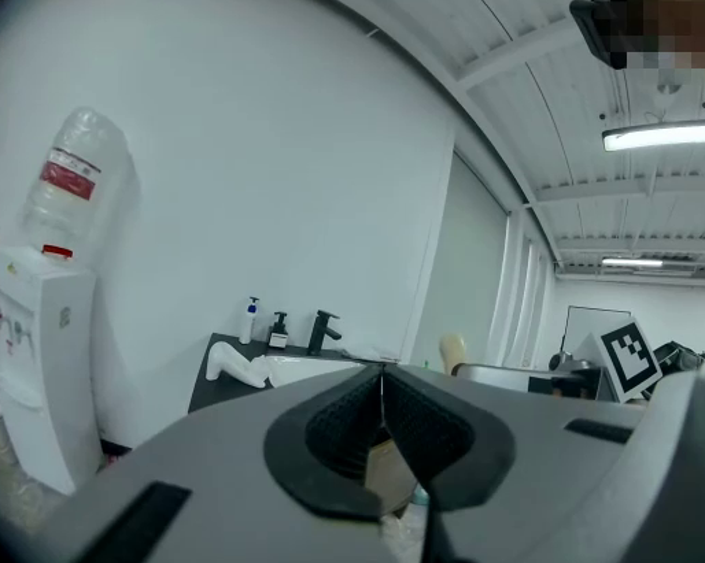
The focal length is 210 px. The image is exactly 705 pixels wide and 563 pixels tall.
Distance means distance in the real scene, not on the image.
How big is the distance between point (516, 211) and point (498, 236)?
1.840 ft

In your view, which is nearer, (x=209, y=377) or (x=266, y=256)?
(x=209, y=377)

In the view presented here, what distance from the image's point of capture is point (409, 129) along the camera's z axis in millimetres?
1077

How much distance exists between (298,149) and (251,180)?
0.810 feet

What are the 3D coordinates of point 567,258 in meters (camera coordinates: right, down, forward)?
(4.271, -0.384, 2.865)

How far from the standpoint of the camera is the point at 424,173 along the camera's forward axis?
116.4 cm

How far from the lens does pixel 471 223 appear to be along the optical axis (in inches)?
68.15

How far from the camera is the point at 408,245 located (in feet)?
3.76

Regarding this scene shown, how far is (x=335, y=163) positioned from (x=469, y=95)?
152.2 centimetres

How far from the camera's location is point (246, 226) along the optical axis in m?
0.75

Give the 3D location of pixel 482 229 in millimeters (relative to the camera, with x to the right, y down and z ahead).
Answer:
(1342, -533, 1856)

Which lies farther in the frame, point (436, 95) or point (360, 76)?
point (436, 95)

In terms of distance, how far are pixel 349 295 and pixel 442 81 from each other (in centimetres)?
172.6

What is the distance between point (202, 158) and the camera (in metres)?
0.64

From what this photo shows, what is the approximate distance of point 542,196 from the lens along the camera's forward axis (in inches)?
73.06

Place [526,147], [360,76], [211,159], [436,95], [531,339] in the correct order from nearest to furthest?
[211,159] → [360,76] → [436,95] → [526,147] → [531,339]

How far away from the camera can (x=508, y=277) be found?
6.994 ft

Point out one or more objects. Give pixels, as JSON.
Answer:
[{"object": "water dispenser", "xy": [33, 376]}]
